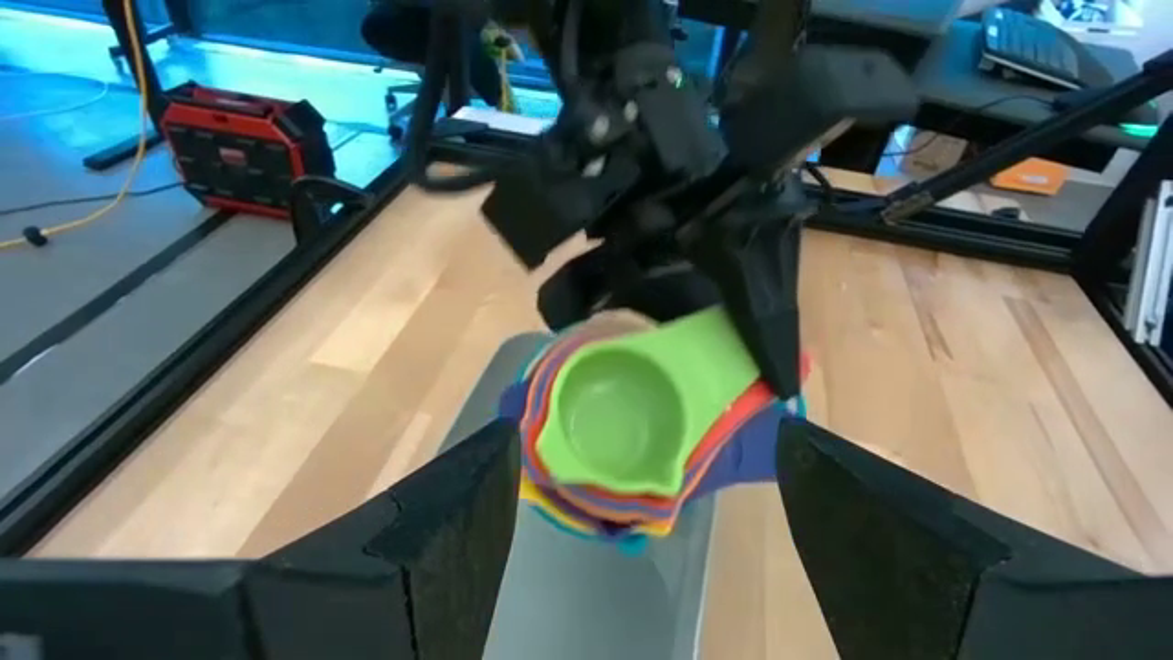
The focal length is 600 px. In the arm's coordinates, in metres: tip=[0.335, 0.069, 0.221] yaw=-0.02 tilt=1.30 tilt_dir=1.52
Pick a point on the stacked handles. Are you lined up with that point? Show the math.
Stacked handles: at (745, 363)
Where the gripper would land if lowered straight down: below the picture
Gap right in the picture ~ 0.060 m
Gap up in the picture ~ 0.112 m
Picture right, in the arm's axes = (cos(yaw), sin(yaw)) = (cos(-0.02), sin(-0.02)) = (1.000, -0.020)
Picture up, in the arm's axes = (-sin(yaw), cos(yaw)) = (0.020, 1.000)
Move = gap right * picture right + gap up * picture up = 0.060 * (1.000, -0.020) + 0.112 * (0.020, 1.000) = (0.062, 0.111) m
Target = tip + move = (0.335, 0.069) + (0.062, 0.111) = (0.397, 0.180) m
Distance to move = sqrt(0.062**2 + 0.111**2) = 0.127 m
Lined up (within 0.02 m)? 0.127 >= 0.02, so no
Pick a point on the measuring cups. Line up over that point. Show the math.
Measuring cups: at (620, 420)
Where the gripper would land if lowered straight down: below the picture
Gap right in the picture ~ 0.008 m
Gap up in the picture ~ 0.085 m
Picture right, in the arm's axes = (cos(yaw), sin(yaw)) = (cos(-0.02), sin(-0.02)) = (1.000, -0.020)
Picture up, in the arm's axes = (-sin(yaw), cos(yaw)) = (0.020, 1.000)
Move = gap right * picture right + gap up * picture up = 0.008 * (1.000, -0.020) + 0.085 * (0.020, 1.000) = (0.010, 0.085) m
Target = tip + move = (0.335, 0.069) + (0.010, 0.085) = (0.345, 0.154) m
Distance to move = sqrt(0.010**2 + 0.085**2) = 0.086 m
Lined up before the move (within 0.02 m)? 0.086 >= 0.02, so no
